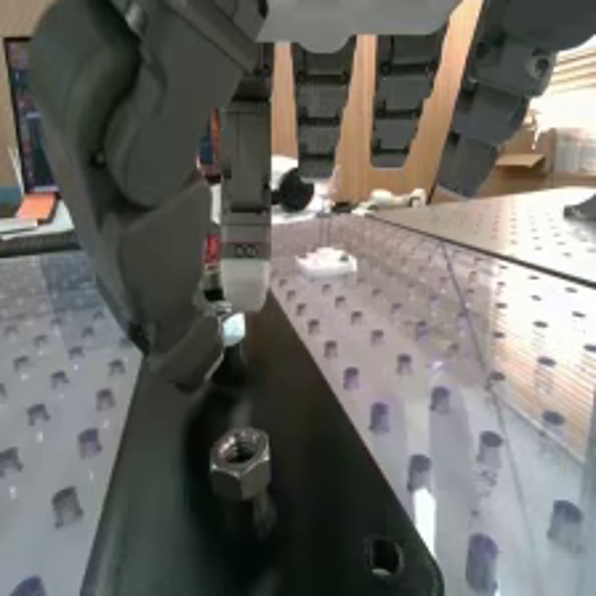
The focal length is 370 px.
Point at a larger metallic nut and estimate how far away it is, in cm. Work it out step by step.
Position in the image: (243, 469)
Opposite edges: (211, 464), (270, 464)
Size in pixels = 270 - 211 = 59 px
Real size ≈ 1.2 cm
Distance = focal length × real size / size in pixels = 370 × 1.2 / 59 = 7.5 cm
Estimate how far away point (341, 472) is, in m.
0.094
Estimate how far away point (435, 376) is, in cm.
14.5
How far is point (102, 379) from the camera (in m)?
0.163
